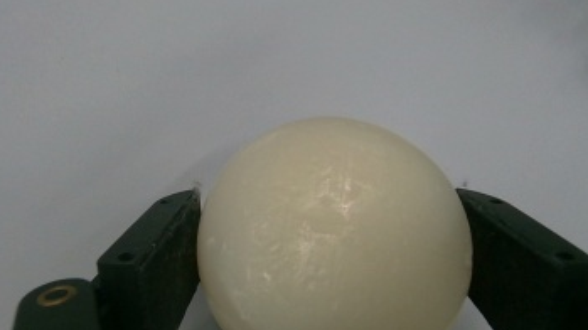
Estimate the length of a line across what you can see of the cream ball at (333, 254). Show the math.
Physical span ≈ 5.9 cm
Edge pixels: (199, 254), (470, 254)
Apparent span = 470 − 199 = 271 px
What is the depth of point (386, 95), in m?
0.143
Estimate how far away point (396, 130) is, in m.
0.136
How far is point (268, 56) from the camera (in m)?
0.148
